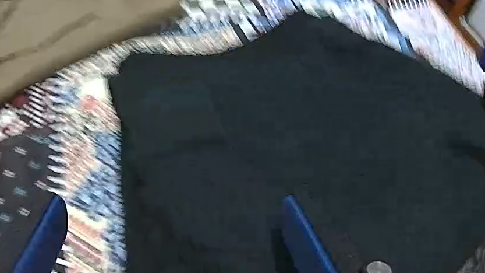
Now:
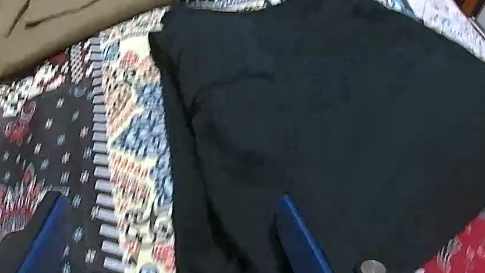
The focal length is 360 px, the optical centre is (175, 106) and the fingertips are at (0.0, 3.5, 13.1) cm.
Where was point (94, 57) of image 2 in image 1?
[56, 99]
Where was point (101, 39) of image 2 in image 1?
[63, 78]
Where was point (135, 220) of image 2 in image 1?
out of view
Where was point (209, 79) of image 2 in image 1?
[163, 134]
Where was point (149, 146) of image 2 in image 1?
[104, 206]
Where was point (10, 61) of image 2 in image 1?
out of view
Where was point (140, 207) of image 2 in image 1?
[93, 272]
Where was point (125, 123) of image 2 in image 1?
[82, 178]
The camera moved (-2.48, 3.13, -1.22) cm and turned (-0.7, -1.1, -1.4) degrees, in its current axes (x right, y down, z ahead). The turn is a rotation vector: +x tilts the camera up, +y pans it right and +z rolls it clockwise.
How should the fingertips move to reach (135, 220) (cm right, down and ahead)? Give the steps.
Same point in image 1: out of view, so can't triangulate
Depth by eye ~ 19.2 cm
Right of the camera ~ -2.2 cm
Down from the camera ~ 6.3 cm
From the fingertips = (right, down, depth) - fingertips = (-2.2, 6.3, 19.2) - (0.0, 3.5, 13.1) = (-2.2, 2.8, 6.1) cm
Between the fingers? no
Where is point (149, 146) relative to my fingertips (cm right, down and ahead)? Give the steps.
Same point in image 1: (104, 206)
Lens distortion: small
With the camera's turn undone = (104, 206) rotated by (0.7, 1.1, 1.4) degrees = (109, 199)
Shift in y = 199 - 146 = 53 px
Pixels from centre = 199 - 106 = 93 px
Depth = (focal length * move down - pixels from centre * move ahead) / shift = (360 * 3.13 - 93 * (-1.22)) / 53 = (1126.8 - (-113.46)) / 53 = 1240.26 / 53 = 23.4 cm
Right of the camera = (x - centre x) * depth / focal length = (149 - 175) * 23.4 / 360 = -1.7 cm
Down from the camera = (y - centre y) * depth / focal length = (146 - 106) * 23.4 / 360 = 2.6 cm
From the fingertips = (right, down, depth) - fingertips = (-1.7, 2.6, 23.4) - (0.0, 3.5, 13.1) = (-1.7, -0.9, 10.3) cm
Between the fingers? no
